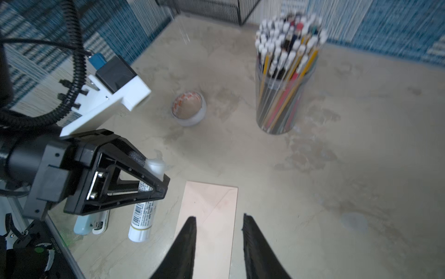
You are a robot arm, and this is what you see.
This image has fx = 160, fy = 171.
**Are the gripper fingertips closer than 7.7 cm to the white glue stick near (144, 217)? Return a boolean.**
False

